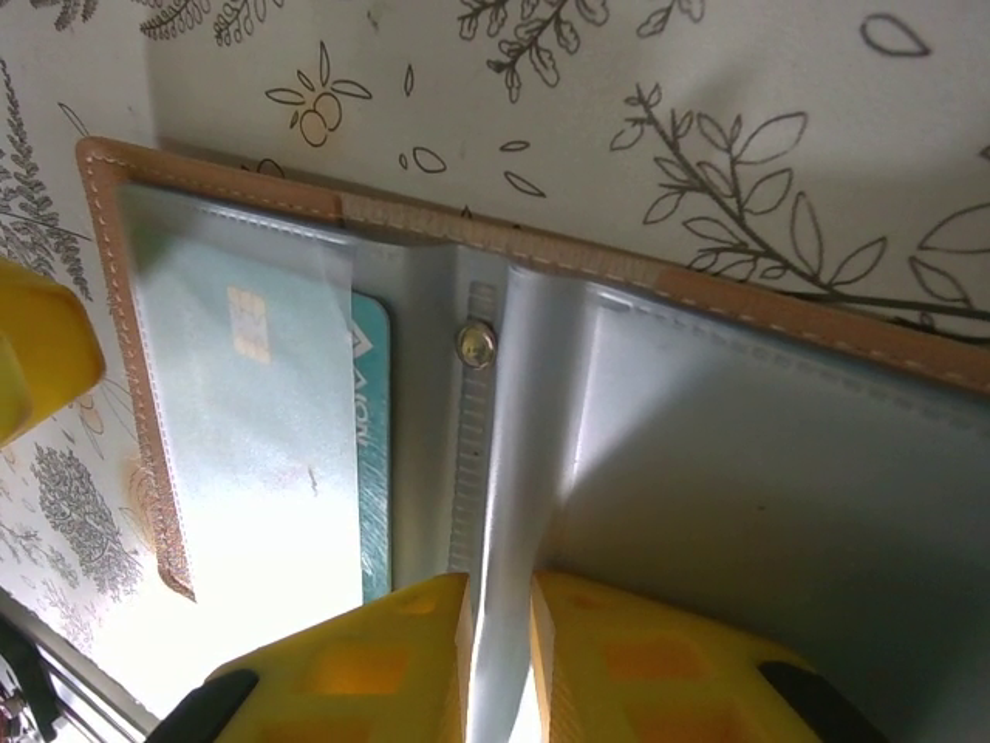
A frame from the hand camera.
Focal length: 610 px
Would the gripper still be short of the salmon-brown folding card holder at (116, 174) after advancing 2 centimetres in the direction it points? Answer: Yes
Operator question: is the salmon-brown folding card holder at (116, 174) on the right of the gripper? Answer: No
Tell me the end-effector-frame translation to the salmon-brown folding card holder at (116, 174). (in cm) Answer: left 6.9, then up 5.9, then forward 4.2
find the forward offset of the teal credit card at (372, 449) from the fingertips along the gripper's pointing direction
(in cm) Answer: 0.5
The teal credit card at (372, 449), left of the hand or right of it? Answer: left
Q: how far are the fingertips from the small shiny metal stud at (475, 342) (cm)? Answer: 4.2
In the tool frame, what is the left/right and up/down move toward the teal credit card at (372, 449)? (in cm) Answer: left 2.0, then up 2.4
